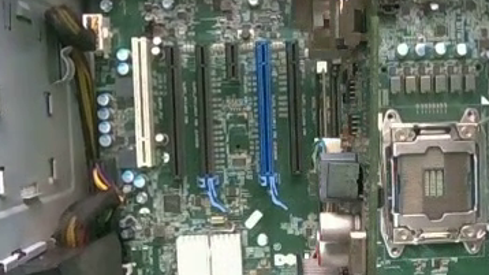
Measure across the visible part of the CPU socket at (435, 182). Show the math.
True span ≈ 8.3 cm
Endpoints: (435, 123), (435, 242)
Span in pixels = 242 - 123 = 119 px
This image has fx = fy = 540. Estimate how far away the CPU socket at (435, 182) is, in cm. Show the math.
Depth = focal length * true span / span in pixels = 540 * 8.3 / 119 = 37.7 cm
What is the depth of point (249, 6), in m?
0.37
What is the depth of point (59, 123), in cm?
32.4
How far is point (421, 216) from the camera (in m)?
0.37
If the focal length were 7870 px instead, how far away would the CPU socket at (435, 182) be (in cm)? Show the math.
Depth = focal length * true span / span in pixels = 7870 * 8.3 / 119 = 548.9 cm
